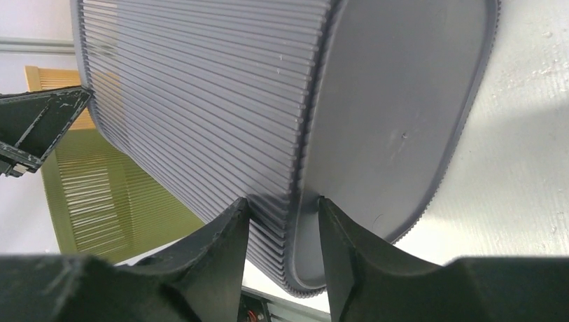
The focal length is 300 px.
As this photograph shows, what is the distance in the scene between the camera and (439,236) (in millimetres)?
287

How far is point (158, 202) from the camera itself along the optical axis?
52.9 cm

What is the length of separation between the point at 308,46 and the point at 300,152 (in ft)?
0.133

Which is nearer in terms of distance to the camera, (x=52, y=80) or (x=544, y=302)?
(x=544, y=302)

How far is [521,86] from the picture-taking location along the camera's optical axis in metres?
0.217

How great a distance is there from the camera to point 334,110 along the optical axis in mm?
126

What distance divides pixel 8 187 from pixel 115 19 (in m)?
0.750

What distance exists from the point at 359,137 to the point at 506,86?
15.7cm

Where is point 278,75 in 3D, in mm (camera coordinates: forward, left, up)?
(122, 3, 35)

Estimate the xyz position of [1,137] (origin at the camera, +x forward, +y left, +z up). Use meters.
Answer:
(0.268, 0.252, 0.021)

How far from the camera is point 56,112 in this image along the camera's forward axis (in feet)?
0.946

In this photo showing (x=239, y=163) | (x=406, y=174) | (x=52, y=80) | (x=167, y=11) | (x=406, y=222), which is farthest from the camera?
(x=52, y=80)

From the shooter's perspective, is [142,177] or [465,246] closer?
[465,246]

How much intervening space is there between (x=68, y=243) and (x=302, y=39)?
1.615 ft

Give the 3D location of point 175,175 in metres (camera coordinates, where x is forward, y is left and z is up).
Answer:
(0.206, 0.074, -0.010)

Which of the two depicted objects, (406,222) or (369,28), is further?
(406,222)

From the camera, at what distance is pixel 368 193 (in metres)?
0.180

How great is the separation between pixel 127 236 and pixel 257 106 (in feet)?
1.570

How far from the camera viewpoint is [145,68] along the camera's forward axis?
8.17 inches

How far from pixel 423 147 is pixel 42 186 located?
90.4 cm

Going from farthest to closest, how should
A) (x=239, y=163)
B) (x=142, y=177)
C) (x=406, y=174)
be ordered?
(x=142, y=177) → (x=406, y=174) → (x=239, y=163)

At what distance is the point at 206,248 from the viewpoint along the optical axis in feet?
0.269

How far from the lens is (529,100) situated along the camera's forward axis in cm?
21.5
